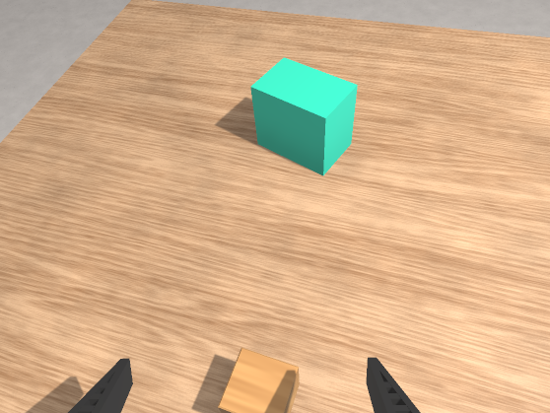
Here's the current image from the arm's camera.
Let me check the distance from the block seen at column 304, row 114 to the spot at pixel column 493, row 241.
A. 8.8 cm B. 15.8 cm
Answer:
B.
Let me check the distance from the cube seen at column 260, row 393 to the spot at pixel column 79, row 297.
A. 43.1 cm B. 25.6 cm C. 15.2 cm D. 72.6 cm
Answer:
C.
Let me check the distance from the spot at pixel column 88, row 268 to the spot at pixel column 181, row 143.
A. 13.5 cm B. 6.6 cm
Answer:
A.
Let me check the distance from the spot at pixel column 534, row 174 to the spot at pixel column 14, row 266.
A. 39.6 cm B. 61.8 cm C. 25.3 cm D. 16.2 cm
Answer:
A.
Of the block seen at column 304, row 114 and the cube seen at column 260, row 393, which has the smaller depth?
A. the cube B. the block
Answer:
A.
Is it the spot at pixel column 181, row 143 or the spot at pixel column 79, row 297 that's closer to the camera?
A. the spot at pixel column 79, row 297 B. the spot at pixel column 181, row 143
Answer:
A.
